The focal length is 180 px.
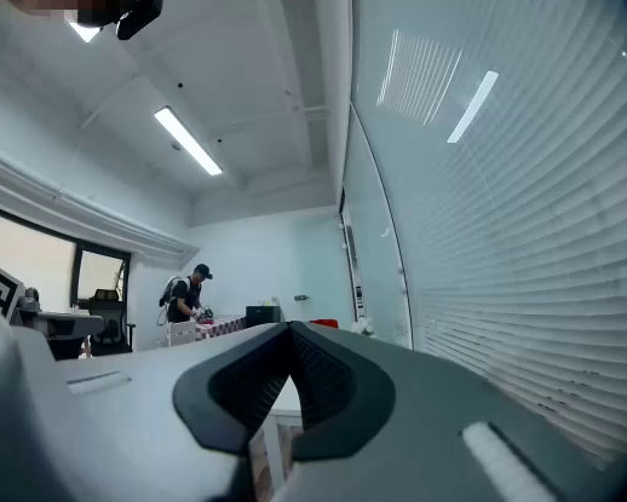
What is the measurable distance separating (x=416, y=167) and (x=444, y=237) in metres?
0.273

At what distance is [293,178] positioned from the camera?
11.189 ft

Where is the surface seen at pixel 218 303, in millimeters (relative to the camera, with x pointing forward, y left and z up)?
(2985, 1690, -975)

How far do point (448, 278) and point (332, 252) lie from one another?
246.5cm

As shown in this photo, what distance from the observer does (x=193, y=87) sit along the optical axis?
55.83 inches

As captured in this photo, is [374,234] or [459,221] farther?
[374,234]

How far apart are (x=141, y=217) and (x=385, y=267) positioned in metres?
3.519

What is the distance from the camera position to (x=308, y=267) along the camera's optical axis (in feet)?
9.740

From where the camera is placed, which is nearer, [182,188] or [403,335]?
[403,335]

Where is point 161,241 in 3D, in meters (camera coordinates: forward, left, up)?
(2.417, 2.506, 0.111)

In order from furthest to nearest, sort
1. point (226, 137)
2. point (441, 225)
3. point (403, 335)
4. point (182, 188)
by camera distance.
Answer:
point (182, 188) > point (226, 137) > point (403, 335) > point (441, 225)

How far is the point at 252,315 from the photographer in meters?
2.523

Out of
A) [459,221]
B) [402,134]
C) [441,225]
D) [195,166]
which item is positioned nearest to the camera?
[459,221]

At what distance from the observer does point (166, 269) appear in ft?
9.252

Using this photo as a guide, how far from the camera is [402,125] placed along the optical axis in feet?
1.945

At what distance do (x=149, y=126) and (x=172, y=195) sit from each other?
149.8 cm

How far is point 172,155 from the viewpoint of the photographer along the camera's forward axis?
2.306 meters

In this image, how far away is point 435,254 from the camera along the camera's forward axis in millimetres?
587

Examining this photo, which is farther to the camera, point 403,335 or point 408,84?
point 403,335

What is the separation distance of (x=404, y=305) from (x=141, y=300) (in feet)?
11.811

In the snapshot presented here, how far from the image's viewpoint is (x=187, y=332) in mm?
1637

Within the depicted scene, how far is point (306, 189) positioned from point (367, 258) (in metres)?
2.219

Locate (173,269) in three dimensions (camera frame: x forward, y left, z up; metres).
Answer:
(3.010, 2.752, -0.421)
